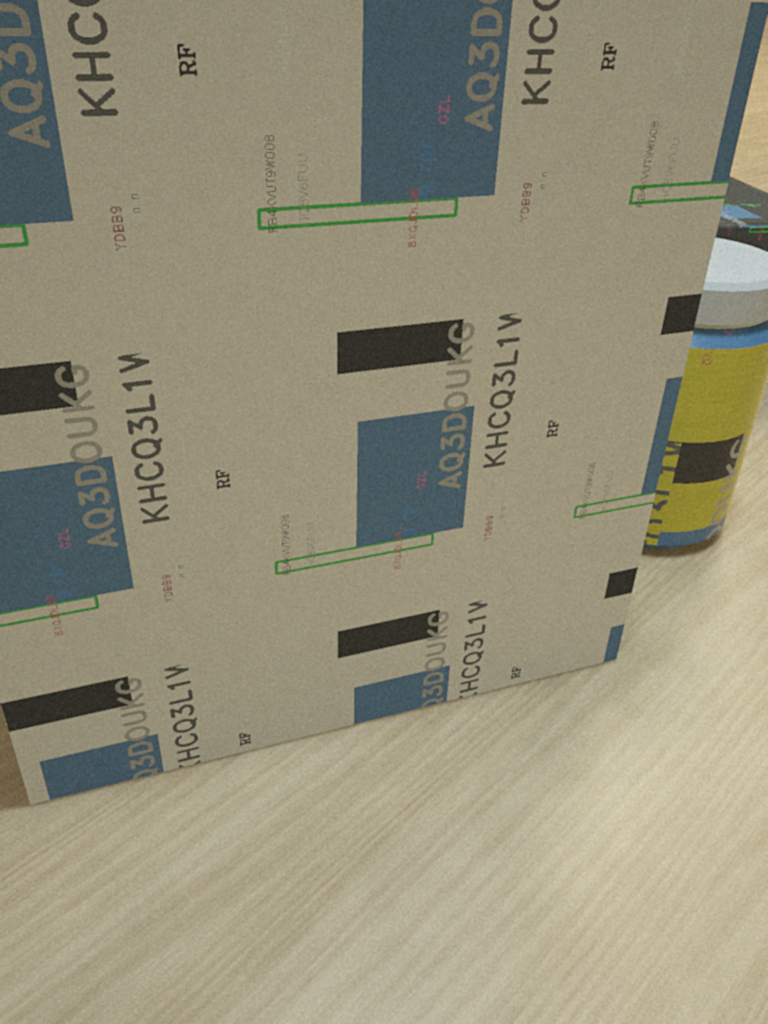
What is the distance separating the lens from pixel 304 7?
5.86 inches

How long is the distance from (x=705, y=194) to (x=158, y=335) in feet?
0.409

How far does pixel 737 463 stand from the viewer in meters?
0.311

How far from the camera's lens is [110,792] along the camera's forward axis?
228 millimetres

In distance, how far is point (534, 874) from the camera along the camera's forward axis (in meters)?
0.212

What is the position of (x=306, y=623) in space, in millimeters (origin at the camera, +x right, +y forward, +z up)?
(-20, 223, -29)

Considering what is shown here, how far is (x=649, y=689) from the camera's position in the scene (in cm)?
26.6

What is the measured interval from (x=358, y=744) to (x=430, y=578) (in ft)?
0.176

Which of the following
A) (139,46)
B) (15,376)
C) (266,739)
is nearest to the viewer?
(139,46)

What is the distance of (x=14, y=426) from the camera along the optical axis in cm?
17.0

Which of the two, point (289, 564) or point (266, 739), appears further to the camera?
point (266, 739)

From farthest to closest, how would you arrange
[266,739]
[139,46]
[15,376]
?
[266,739], [15,376], [139,46]

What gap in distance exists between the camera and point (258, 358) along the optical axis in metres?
0.180

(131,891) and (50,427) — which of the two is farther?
(131,891)

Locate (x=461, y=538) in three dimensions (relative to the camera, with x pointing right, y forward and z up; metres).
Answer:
(0.020, 0.226, -0.007)

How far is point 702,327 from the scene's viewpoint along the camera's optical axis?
0.278 metres

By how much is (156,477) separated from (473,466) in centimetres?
7.6

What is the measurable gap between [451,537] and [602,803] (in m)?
0.081

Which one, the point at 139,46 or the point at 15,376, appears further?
the point at 15,376

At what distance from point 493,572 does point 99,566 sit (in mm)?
102

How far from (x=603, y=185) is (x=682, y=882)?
0.163m

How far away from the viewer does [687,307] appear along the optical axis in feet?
0.692

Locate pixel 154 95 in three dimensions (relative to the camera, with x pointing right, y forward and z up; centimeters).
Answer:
(-3.9, 14.8, 7.1)
